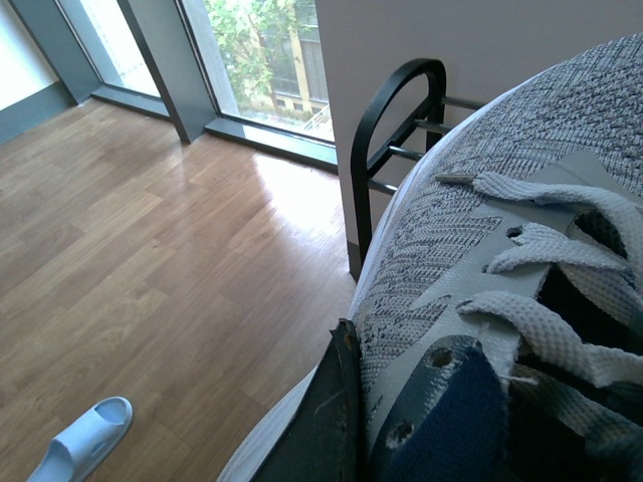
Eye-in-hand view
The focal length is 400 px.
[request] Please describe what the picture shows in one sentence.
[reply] The picture shows a grey laced shoe very close to the camera, with a black metal rack behind it, a light-coloured slide sandal on a wood-look floor, and tall windows looking out on greenery and a building.
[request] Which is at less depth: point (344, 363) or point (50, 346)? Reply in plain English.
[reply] From the camera's viewpoint, the closer of point (344, 363) and point (50, 346) is point (344, 363).
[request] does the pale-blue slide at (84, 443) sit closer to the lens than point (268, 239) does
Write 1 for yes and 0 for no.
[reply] 1
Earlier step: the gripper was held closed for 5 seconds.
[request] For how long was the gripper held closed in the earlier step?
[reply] 5 seconds
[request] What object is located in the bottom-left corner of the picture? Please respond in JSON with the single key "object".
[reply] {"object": "slide sandal"}
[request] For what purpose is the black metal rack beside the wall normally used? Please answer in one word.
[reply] Storage
